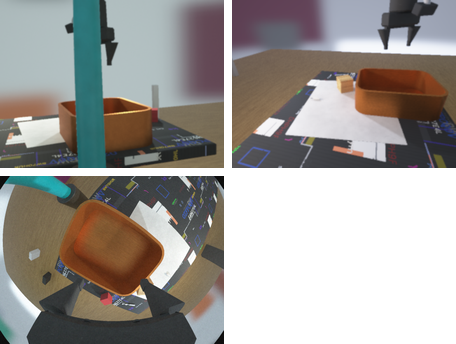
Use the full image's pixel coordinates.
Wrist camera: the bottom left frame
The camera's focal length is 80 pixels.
From the lens, the block at pixel (106, 299) is about 33.7 cm away.
Measured from the camera, the spot at pixel (38, 207) is 91.1 cm away.
Of the plug at pixel (168, 275) and the spot at pixel (151, 205), the camera is farther from the plug at pixel (168, 275).
Of the bin at pixel (109, 248) and the spot at pixel (77, 275), nearest the camera position is the bin at pixel (109, 248).
Depth comparison of the spot at pixel (73, 267) and the spot at pixel (115, 319): the farther is the spot at pixel (115, 319).
Relative to the camera, the spot at pixel (21, 244) sits at a depth of 118.6 cm.
